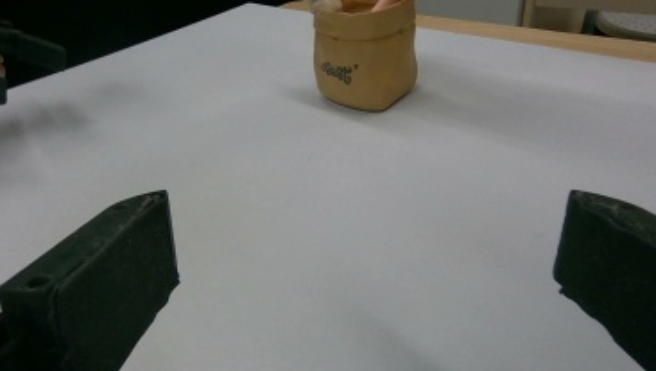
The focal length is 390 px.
Prompt: Guess how far the holder near (366,47) is from the lens. Report lengths in inches.
Response: 10.8 inches

Prompt: Which object lies further away from the lens, the point at (88,52) or the point at (364,214)?
Response: the point at (88,52)

Prompt: Let me know the depth of the point at (341,60). Report lengths in inches.
Response: 11.4 inches

Prompt: Camera-to-point at (552,155) range? Report lengths in inches.
Response: 9.3 inches

